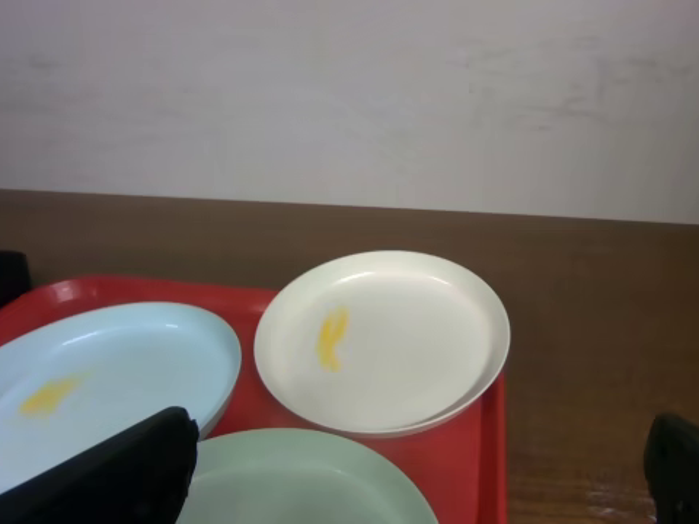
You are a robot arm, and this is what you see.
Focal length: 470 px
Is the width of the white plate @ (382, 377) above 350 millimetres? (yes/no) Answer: no
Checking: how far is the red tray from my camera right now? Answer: 283 millimetres
